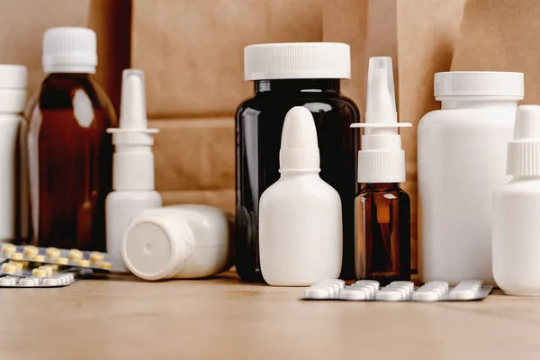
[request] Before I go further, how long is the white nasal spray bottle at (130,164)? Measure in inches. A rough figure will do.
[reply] 4 in
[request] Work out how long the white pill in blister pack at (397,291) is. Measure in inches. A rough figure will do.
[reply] 3 in
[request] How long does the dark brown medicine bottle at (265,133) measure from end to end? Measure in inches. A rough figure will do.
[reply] 5 in
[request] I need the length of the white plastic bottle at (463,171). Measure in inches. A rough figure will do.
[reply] 4 in
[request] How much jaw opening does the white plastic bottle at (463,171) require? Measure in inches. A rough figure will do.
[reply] 2 in
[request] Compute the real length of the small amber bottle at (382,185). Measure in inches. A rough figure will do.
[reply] 4 in
